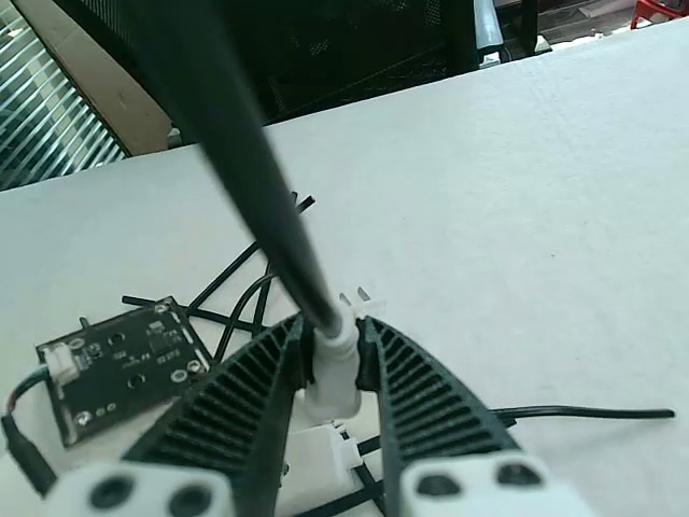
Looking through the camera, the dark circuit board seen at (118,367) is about 27.1 cm away.
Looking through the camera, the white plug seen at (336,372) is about 12.5 cm away.
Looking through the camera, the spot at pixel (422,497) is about 7.0 cm away.
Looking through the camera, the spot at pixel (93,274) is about 37.0 cm away.
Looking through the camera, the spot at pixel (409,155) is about 36.2 cm away.
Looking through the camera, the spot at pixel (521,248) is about 27.7 cm away.
